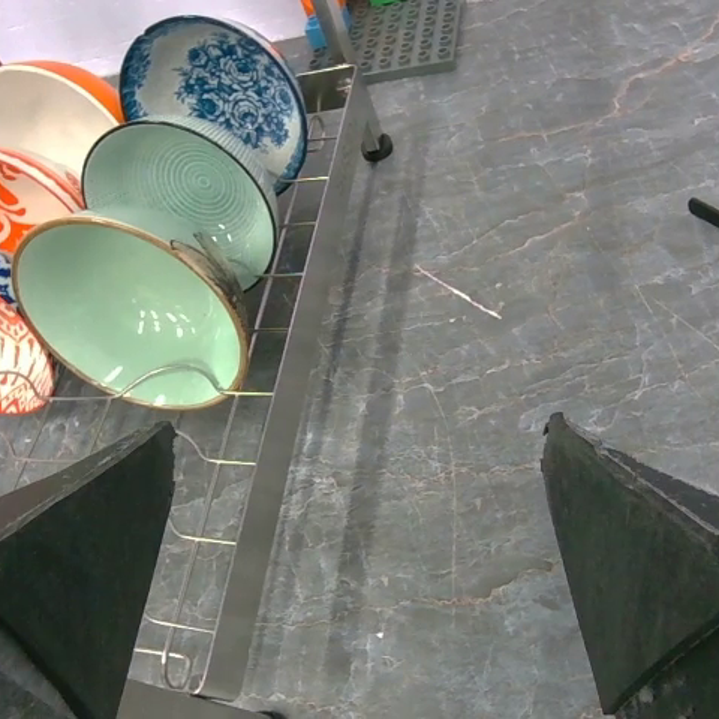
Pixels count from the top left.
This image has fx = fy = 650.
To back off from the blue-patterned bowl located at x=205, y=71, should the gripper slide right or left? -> right
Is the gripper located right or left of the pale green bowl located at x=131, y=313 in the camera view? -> right
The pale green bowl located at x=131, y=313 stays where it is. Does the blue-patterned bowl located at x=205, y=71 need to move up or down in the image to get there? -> down
